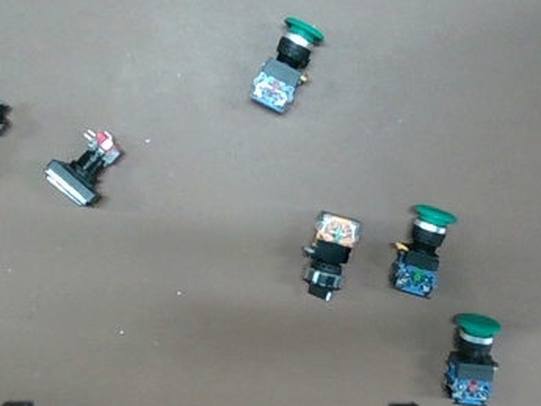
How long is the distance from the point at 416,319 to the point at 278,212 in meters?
0.160

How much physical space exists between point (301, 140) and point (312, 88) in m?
0.047

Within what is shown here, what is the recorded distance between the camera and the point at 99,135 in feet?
1.742

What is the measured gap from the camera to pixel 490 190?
55.2 centimetres

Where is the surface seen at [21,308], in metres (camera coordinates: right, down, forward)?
(-0.234, 0.099, 0.559)

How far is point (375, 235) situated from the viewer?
55.5 centimetres

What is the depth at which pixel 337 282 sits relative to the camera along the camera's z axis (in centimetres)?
54.1

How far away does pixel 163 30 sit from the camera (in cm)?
53.5

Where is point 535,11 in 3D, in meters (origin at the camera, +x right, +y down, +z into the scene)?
(0.231, -0.167, 0.537)

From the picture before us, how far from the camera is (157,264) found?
0.556 metres

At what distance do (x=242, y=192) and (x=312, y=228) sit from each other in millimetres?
72

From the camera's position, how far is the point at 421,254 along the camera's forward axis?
1.751 ft

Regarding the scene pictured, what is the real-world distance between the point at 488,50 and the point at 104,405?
0.478m

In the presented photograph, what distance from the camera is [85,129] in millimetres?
543

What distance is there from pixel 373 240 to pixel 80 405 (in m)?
0.317

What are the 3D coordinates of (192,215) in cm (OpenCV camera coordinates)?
(-7.2, 1.2, 55.2)

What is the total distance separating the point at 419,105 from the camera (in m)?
0.544

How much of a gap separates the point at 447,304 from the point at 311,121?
20.9cm
